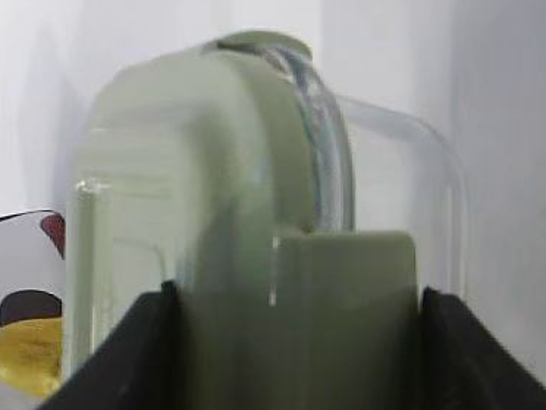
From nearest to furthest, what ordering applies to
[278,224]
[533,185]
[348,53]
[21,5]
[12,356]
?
[278,224]
[533,185]
[348,53]
[12,356]
[21,5]

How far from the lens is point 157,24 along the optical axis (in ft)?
1.27

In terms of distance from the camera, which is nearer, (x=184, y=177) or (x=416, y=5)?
(x=184, y=177)

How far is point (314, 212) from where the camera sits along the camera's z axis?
9.7 centimetres

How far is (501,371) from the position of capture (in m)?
0.09

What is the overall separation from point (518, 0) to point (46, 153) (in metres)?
0.51

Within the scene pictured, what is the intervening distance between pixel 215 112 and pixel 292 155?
0.050 ft

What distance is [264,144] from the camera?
0.324 feet

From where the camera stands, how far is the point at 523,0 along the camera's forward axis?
0.18 m

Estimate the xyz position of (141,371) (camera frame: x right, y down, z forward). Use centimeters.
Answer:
(-1.6, 2.1, 9.1)

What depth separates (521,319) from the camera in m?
0.18

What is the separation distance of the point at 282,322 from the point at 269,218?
0.01 meters

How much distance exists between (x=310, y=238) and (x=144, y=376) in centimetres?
2.7

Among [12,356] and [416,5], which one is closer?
[416,5]

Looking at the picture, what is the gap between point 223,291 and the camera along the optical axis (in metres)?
0.10

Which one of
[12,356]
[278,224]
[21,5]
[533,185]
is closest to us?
[278,224]

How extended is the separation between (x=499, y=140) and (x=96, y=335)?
111 millimetres

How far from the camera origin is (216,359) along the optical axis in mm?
102

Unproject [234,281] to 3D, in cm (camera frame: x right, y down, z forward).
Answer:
(-0.5, 1.1, 10.0)

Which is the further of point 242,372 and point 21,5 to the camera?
point 21,5

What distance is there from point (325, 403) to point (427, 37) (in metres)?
0.14

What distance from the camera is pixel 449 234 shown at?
200mm

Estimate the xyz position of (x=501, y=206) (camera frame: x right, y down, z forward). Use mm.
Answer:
(60, 0, 186)
